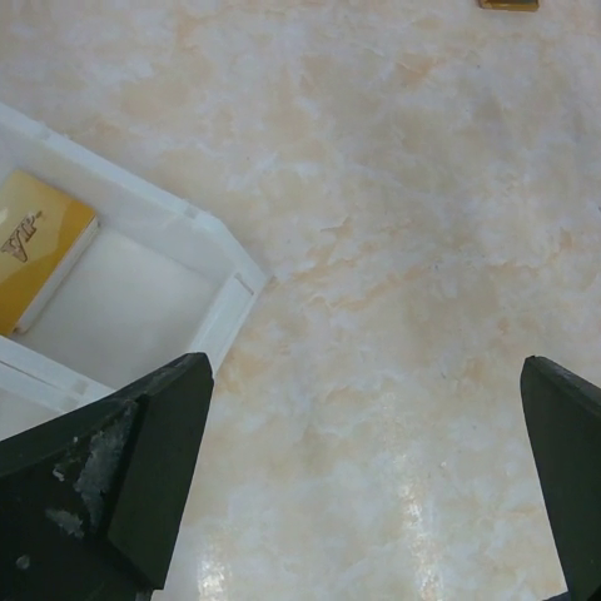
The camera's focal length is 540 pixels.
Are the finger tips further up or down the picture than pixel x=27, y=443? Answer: up
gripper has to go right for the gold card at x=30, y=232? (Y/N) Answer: N
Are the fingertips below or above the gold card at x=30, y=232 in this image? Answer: below
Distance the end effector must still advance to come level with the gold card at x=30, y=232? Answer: around 16.1 cm
